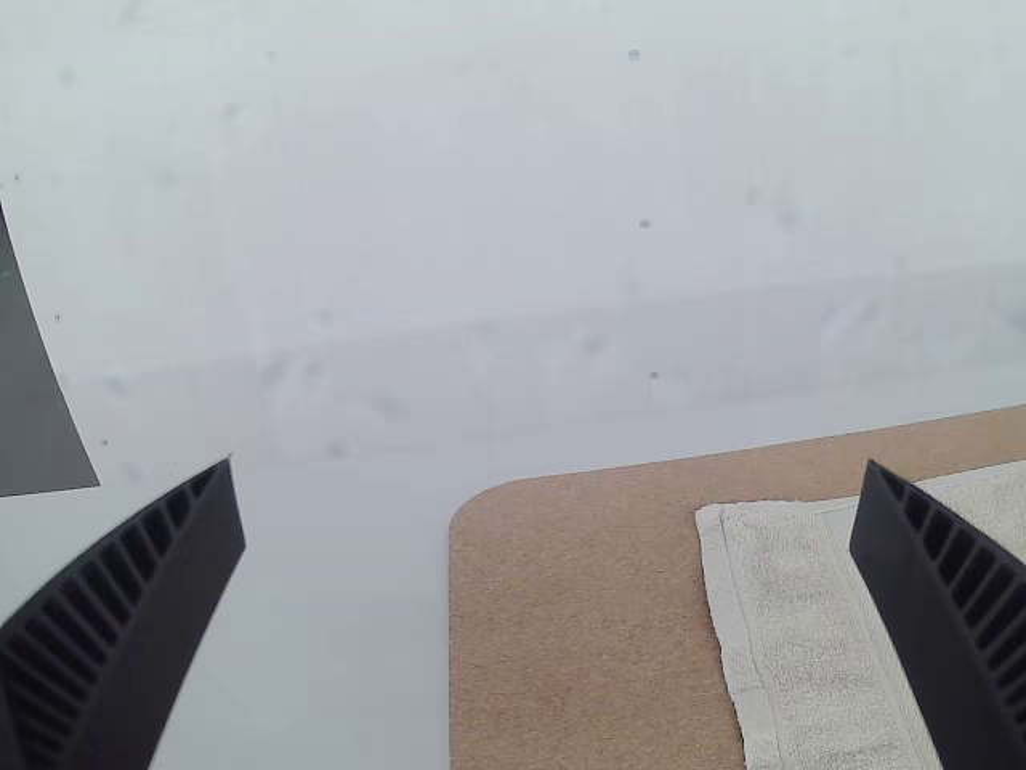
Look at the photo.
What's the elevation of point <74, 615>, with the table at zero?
Its height is 0.230 meters.
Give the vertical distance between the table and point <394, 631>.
Its height is 0.000 meters.
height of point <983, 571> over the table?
It's 0.215 meters up.
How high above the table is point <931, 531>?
It's 0.210 meters up.
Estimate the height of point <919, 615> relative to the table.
It's 0.204 meters up.
